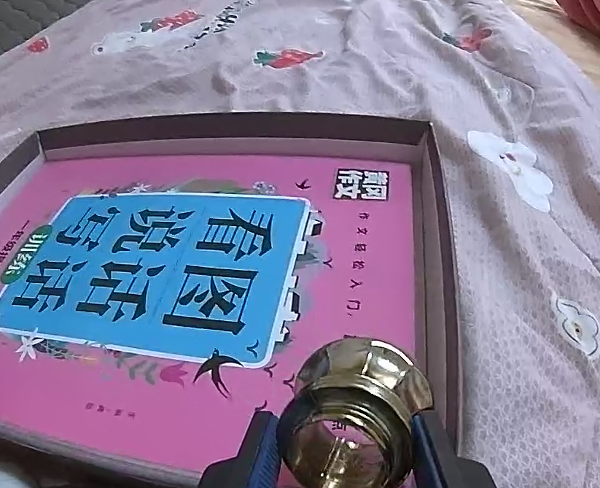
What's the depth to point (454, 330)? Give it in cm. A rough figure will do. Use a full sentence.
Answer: The range from the camera to point (454, 330) is 15 cm.
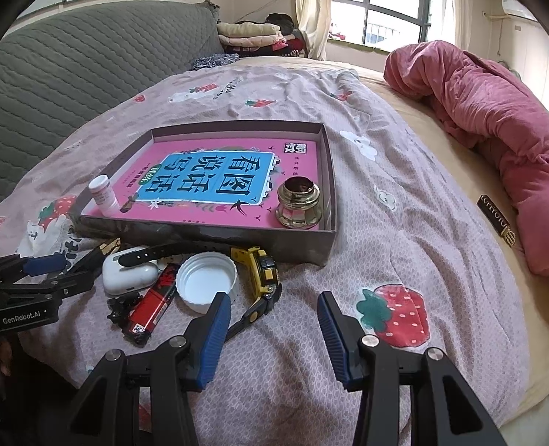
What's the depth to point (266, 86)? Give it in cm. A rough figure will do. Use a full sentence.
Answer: The range from the camera to point (266, 86) is 59 cm.
